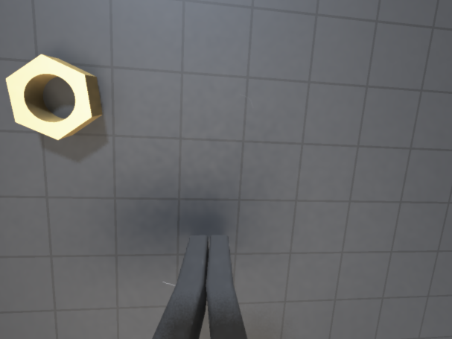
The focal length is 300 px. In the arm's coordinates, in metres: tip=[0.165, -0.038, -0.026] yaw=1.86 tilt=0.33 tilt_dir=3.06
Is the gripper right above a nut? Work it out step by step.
Nut: at (34, 105)
Spot straight below the gripper: (208, 234)
Offset right in the image ~ -0.062 m
Offset up in the image ~ 0.060 m
Image right, in the arm's axes = (cos(yaw), sin(yaw)) = (cos(1.86), sin(1.86)) = (-0.285, 0.958)
Image up, in the arm's axes = (-sin(yaw), cos(yaw)) = (-0.958, -0.285)
Move = offset right * image right + offset up * image up = -0.062 * (-0.285, 0.958) + 0.060 * (-0.958, -0.285) = (-0.040, -0.076) m
Target = tip + move = (0.165, -0.038) + (-0.040, -0.076) = (0.125, -0.114) m
Length of the move = sqrt((-0.040)**2 + (-0.076)**2) = 0.086 m
Lined up (within 0.02 m)? 0.086 >= 0.02, so no
